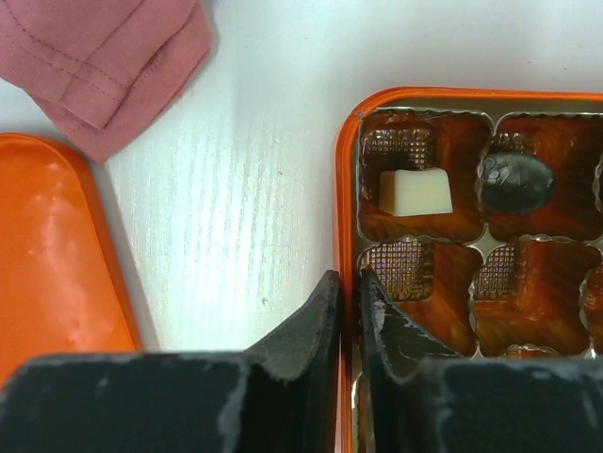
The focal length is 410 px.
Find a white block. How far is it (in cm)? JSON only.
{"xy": [415, 191], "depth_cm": 14.5}
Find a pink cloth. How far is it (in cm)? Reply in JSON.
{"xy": [104, 57], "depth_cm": 14.5}
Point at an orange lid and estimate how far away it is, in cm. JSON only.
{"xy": [40, 302], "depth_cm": 17.1}
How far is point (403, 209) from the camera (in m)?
0.15
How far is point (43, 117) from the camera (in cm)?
16.0
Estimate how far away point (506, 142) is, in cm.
16.0
